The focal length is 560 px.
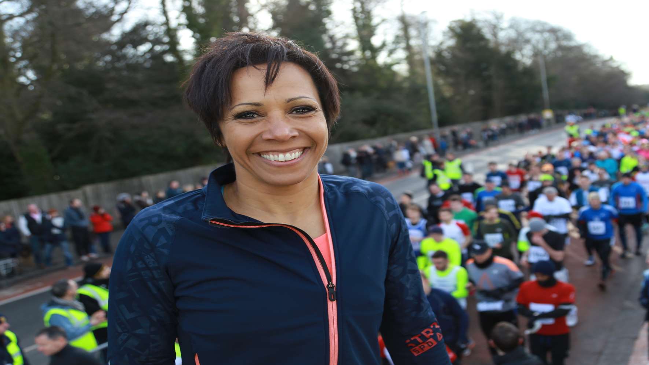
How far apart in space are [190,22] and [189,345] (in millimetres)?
23228

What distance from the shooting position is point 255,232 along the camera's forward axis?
147cm

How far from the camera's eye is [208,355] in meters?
1.38

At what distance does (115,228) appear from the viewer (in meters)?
20.4

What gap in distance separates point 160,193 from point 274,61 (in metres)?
16.3

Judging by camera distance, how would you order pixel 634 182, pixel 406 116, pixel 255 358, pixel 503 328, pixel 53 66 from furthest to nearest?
pixel 406 116
pixel 53 66
pixel 634 182
pixel 503 328
pixel 255 358

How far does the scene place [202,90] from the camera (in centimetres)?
151

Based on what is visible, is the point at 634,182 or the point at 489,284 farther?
the point at 634,182

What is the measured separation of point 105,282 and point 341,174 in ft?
68.7

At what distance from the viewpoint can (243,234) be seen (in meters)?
1.46

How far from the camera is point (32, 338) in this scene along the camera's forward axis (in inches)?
380

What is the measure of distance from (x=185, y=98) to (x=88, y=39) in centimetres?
1934

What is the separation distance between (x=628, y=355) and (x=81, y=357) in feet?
20.3

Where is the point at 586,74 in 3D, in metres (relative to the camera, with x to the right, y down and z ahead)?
(32.09, -13.25, 68.18)

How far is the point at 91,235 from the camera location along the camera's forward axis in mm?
17074

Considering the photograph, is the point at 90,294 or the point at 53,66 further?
the point at 53,66

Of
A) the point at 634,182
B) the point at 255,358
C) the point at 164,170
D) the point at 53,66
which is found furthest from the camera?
the point at 164,170

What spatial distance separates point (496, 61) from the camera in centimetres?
5055

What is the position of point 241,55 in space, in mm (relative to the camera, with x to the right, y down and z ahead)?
(-218, -334, 1477)

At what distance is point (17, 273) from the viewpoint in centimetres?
1502

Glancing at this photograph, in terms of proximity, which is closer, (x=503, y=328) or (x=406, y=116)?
(x=503, y=328)

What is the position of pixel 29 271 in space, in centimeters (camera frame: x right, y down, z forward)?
(-794, 240, 1533)

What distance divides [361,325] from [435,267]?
5702 mm
